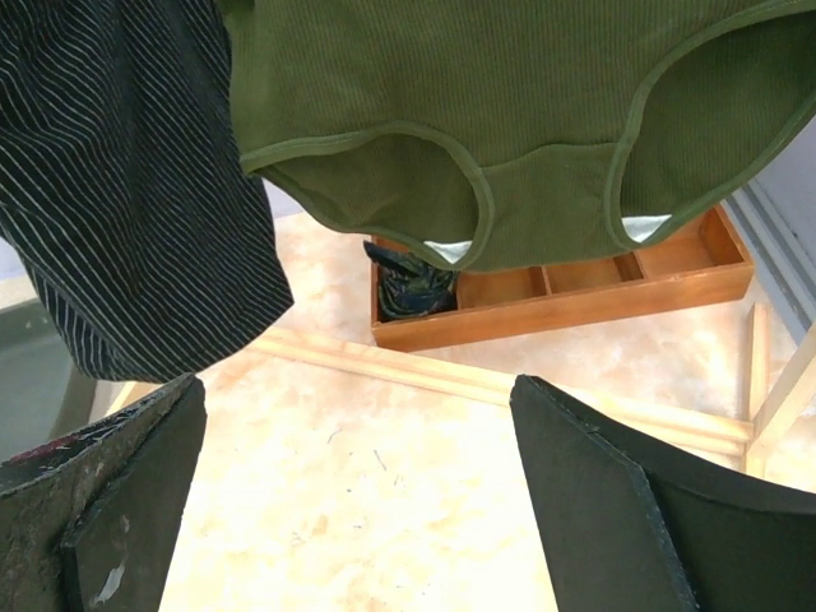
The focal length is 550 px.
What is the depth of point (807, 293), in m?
0.50
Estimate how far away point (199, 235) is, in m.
0.31
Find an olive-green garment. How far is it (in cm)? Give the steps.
Location: (510, 130)
Endpoints: (237, 135), (793, 135)
Size in pixels = 793 − 237 = 556 px
Physical size ≈ 22.6 cm
Distance = focal length × physical size ÷ size in pixels = 550 × 22.6 ÷ 556 = 22.4 cm
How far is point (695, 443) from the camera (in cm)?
43.4
